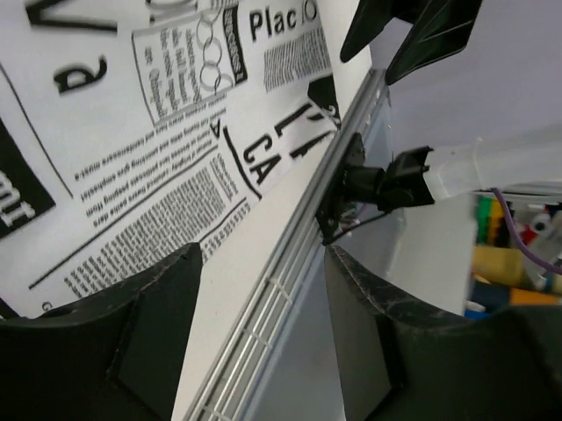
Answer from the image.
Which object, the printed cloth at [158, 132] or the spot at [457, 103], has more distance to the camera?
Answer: the spot at [457, 103]
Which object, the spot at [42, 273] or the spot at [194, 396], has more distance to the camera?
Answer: the spot at [194, 396]
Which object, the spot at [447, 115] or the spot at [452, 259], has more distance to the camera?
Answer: the spot at [452, 259]
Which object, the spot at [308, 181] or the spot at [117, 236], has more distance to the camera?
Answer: the spot at [308, 181]
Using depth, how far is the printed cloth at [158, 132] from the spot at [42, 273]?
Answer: That's roughly 109 mm.
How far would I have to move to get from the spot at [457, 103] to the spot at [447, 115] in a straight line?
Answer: I'd say 35 mm.
